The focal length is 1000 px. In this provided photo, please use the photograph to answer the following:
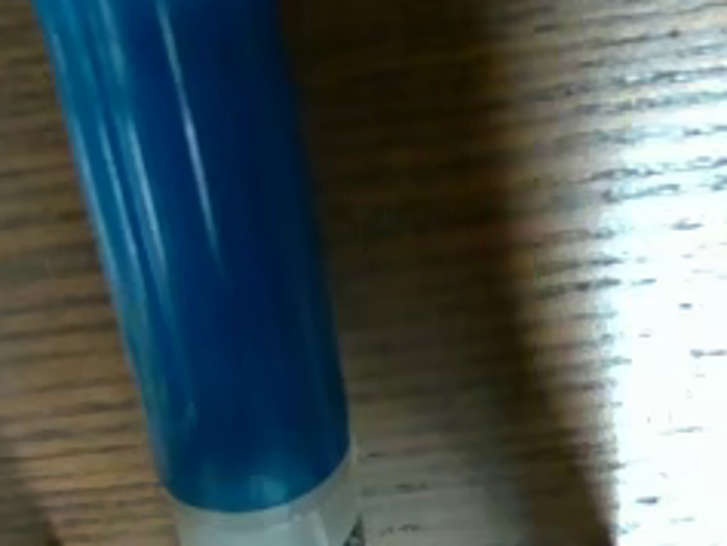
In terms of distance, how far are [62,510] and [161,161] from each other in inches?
1.76

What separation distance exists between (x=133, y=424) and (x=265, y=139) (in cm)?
3.5

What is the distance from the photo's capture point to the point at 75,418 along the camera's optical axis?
0.280 ft

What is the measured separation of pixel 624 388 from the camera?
85 mm

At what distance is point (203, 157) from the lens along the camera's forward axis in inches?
2.36

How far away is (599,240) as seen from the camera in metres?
0.078

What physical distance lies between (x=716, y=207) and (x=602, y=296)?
0.011 m

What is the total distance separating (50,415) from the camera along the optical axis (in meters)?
0.085

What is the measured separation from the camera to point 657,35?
69mm

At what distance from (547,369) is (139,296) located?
0.036m

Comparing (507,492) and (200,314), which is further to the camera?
(507,492)

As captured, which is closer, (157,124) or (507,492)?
(157,124)

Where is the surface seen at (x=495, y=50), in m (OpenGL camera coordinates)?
(0.009, 0.016, -0.070)

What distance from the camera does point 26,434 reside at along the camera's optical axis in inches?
3.39

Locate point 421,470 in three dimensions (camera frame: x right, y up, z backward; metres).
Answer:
(0.005, -0.017, -0.089)

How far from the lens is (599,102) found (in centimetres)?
7.2

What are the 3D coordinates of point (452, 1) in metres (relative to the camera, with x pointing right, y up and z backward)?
(0.006, 0.019, -0.068)

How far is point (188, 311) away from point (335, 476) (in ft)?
0.061

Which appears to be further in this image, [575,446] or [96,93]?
[575,446]

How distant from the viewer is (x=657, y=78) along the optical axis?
0.071 m

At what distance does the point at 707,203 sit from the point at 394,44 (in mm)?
27
